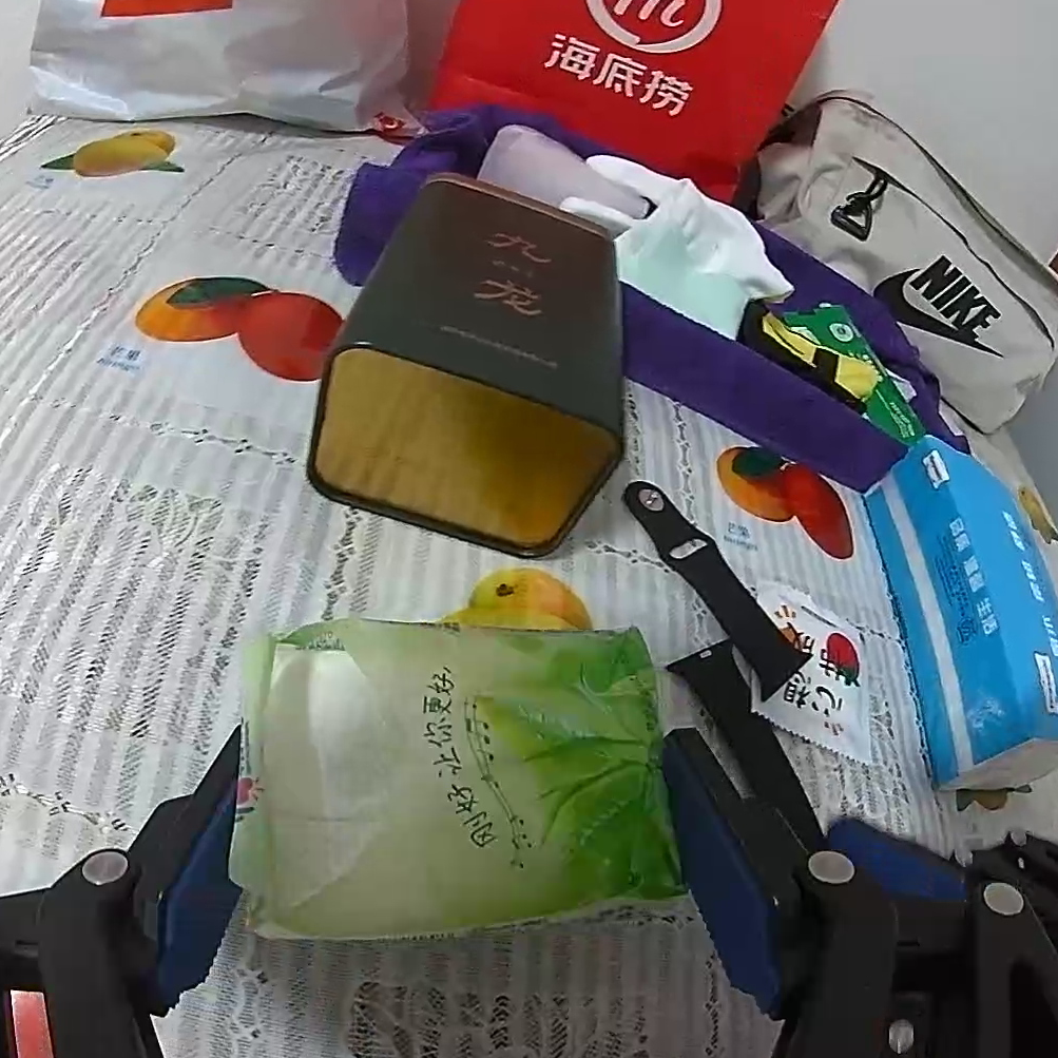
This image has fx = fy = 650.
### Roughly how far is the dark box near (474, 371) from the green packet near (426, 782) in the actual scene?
Approximately 97 millimeters.

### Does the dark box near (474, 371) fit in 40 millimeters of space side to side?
no

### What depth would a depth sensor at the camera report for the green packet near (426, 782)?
99 millimeters.

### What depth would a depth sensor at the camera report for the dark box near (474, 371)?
Close to 152 millimeters.

